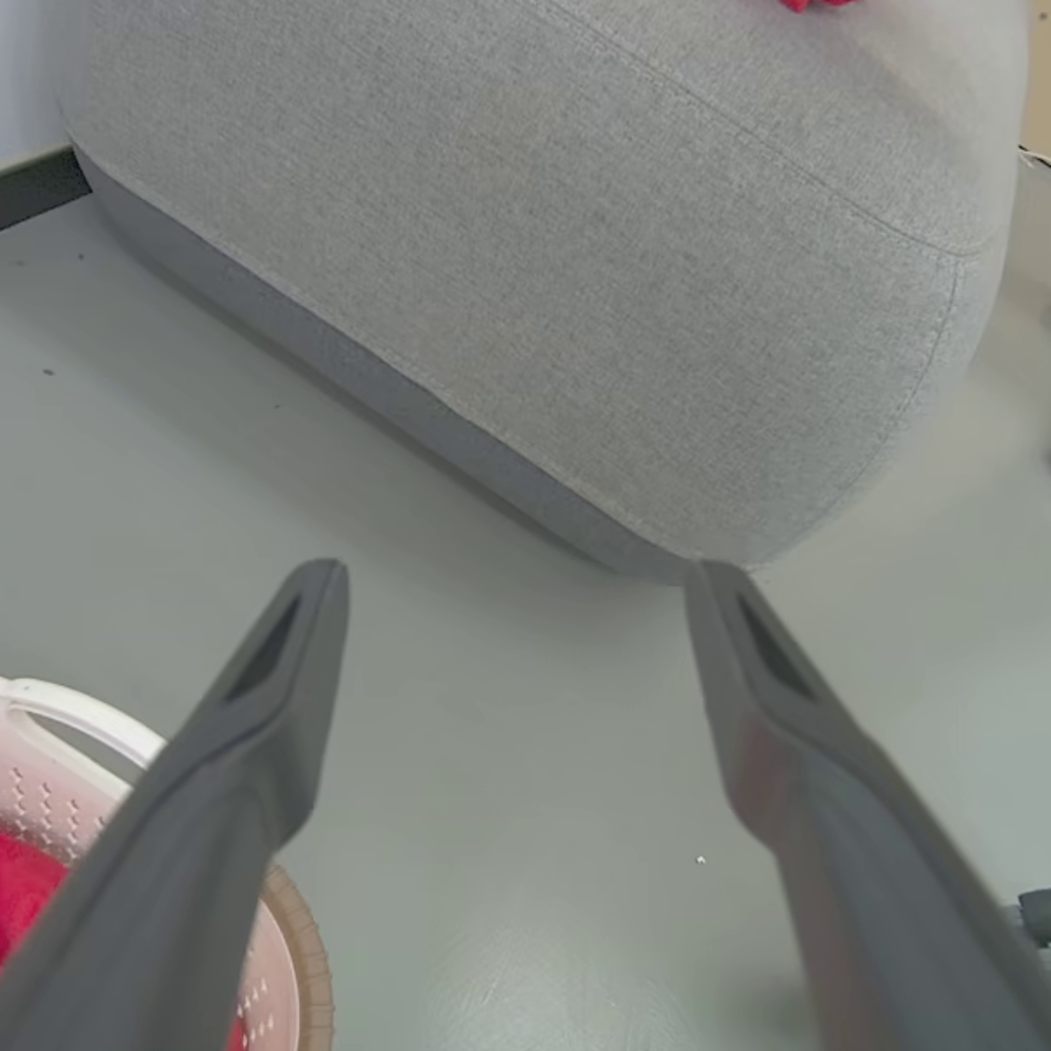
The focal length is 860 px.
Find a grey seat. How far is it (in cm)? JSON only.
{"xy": [552, 176], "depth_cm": 40.4}
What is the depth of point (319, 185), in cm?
46.2
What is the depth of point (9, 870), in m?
0.32
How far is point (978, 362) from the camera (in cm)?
105.8
